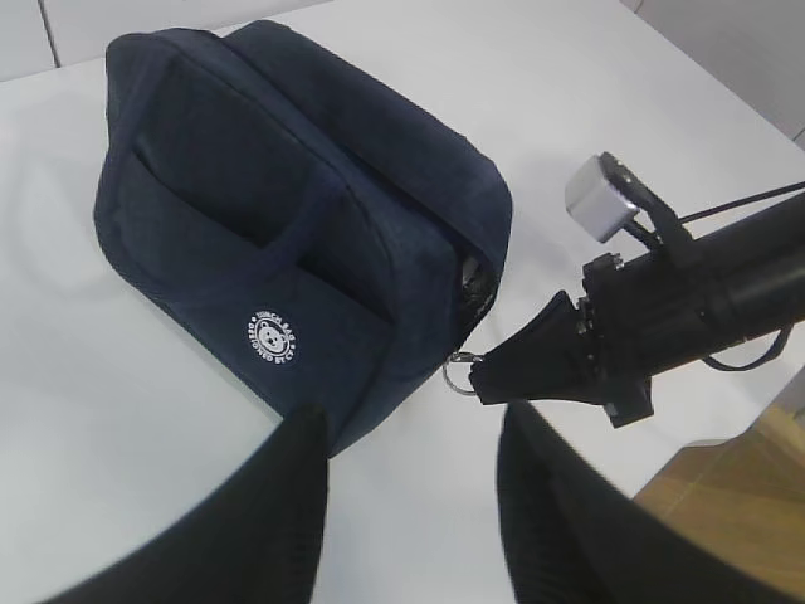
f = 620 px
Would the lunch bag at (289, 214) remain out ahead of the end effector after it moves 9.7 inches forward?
Nope.
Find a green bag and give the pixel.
Green bag not visible.
